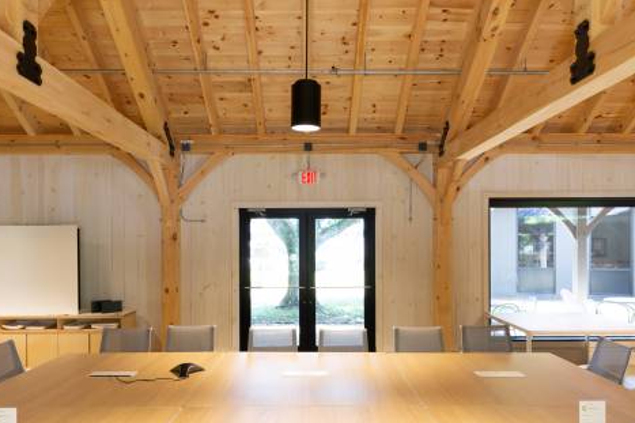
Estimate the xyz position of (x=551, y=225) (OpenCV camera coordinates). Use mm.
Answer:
(3251, 203, 7980)

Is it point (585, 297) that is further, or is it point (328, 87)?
point (585, 297)

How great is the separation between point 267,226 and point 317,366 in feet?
12.7

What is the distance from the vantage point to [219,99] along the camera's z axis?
269 inches

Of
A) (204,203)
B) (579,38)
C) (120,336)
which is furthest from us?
(204,203)

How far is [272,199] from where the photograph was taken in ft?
25.1

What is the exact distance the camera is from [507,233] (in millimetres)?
7913

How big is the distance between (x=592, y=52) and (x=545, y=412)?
6.89 feet

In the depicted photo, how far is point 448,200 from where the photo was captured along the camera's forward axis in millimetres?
7368

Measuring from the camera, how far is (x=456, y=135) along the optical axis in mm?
6693

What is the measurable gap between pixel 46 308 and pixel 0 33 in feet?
15.5

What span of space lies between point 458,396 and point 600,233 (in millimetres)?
5713

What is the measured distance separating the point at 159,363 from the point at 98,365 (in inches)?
17.4

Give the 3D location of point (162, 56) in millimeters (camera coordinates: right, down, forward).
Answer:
(-1646, -1630, 6161)

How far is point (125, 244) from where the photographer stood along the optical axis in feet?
24.8

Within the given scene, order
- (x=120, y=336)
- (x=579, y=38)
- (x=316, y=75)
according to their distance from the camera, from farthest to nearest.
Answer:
(x=316, y=75) → (x=120, y=336) → (x=579, y=38)

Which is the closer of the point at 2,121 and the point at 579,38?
the point at 579,38

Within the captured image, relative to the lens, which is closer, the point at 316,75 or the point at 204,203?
the point at 316,75

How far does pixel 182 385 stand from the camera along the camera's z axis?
3.47m

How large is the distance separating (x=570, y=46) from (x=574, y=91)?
2.90m

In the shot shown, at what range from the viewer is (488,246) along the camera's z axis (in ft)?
25.4

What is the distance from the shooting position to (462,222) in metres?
7.72

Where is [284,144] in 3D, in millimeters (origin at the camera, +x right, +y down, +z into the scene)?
(-420, -840, 7389)
